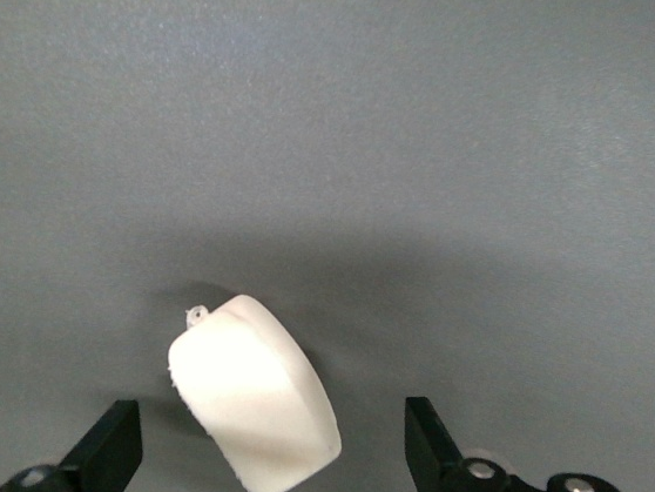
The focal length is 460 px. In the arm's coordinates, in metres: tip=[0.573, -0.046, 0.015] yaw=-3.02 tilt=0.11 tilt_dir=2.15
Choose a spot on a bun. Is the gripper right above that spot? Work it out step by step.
Bun: pixel (255, 411)
Going straight down, the gripper lands at: (274, 428)
Gap right in the image ~ -0.004 m
Gap up in the image ~ 0.023 m
Image right, in the arm's axes = (cos(yaw), sin(yaw)) = (cos(-3.02), sin(-3.02)) = (-0.993, -0.121)
Image up, in the arm's axes = (-sin(yaw), cos(yaw)) = (0.121, -0.993)
Move = gap right * image right + gap up * image up = -0.004 * (-0.993, -0.121) + 0.023 * (0.121, -0.993) = (0.007, -0.022) m
Goal = tip + move = (0.573, -0.046) + (0.007, -0.022) = (0.580, -0.068) m
Length of the move = sqrt(0.007**2 + (-0.022)**2) = 0.023 m
Lined up (within 0.02 m)? 0.023 >= 0.02, so no
